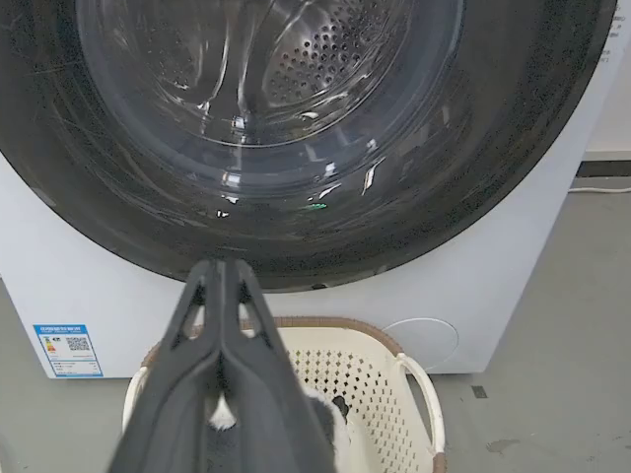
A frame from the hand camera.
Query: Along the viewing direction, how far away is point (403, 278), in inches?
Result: The z-distance from the camera to point (403, 278) is 22.1in.
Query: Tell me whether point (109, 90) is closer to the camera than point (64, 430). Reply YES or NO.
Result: YES
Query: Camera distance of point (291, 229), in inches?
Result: The distance between the lens and point (291, 229) is 17.9in.
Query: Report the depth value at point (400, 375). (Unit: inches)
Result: In camera coordinates, point (400, 375) has a depth of 21.5in.
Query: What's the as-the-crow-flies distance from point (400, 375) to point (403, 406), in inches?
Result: Point (403, 406) lies at a distance from point (400, 375) of about 1.3in.
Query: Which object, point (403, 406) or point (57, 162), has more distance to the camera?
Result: Given point (403, 406) and point (57, 162), the farther one from the lens is point (403, 406).
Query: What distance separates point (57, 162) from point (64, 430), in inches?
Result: The distance separating point (57, 162) and point (64, 430) is roughly 15.7in.
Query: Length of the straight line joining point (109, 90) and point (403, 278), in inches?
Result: A string stretched from point (109, 90) to point (403, 278) would measure 14.4in.
